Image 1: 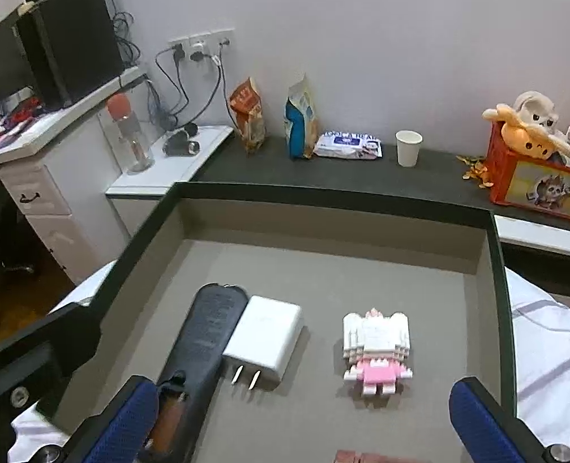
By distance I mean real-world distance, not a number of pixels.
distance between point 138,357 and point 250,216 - 0.15 metres
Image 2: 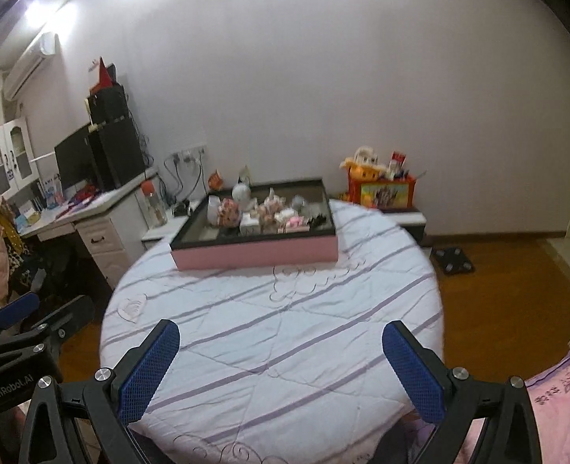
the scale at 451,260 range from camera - 1.32 metres
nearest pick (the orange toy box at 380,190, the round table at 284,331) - the round table
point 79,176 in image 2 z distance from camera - 1.21 metres
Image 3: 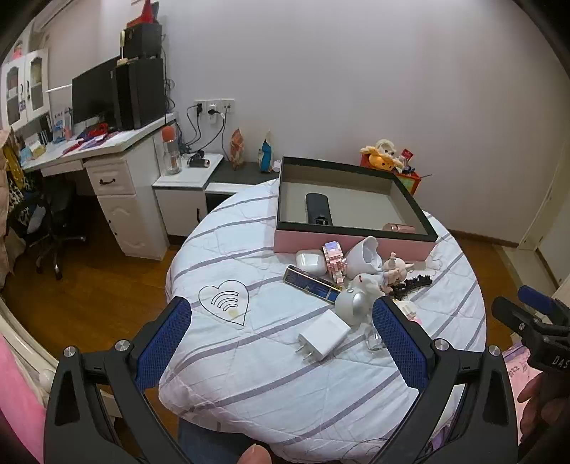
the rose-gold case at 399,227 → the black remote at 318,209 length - 0.15 metres
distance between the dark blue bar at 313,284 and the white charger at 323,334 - 0.07 metres
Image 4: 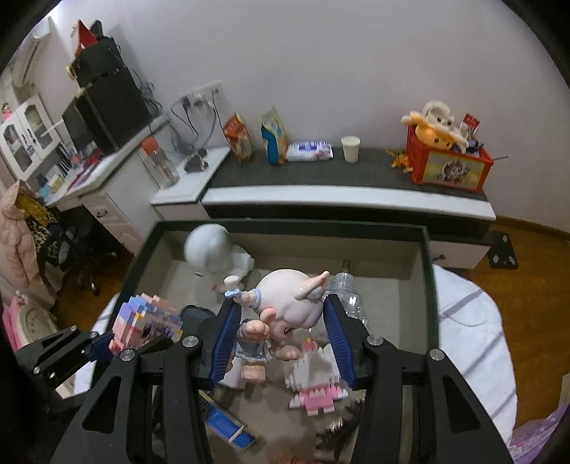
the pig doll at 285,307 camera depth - 0.10 metres
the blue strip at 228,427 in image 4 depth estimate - 0.12 metres
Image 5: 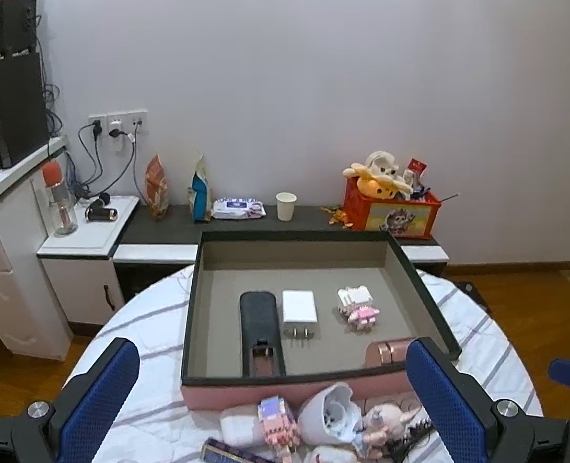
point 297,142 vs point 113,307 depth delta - 0.16 metres
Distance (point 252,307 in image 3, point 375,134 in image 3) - 1.25 metres
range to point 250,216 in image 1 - 0.31 metres
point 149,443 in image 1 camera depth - 0.18 metres
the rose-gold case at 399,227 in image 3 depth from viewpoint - 0.33 metres
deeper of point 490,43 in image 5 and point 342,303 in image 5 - point 490,43 in image 5
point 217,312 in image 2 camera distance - 0.32 metres
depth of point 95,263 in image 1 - 1.05 metres
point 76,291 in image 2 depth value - 1.36 metres
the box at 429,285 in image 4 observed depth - 0.13 metres
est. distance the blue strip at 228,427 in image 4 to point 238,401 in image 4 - 0.03 metres
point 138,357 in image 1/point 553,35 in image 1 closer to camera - point 138,357 in image 1
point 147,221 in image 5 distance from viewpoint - 1.12 metres
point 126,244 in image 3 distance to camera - 1.08 metres
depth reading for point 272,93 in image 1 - 1.06 metres
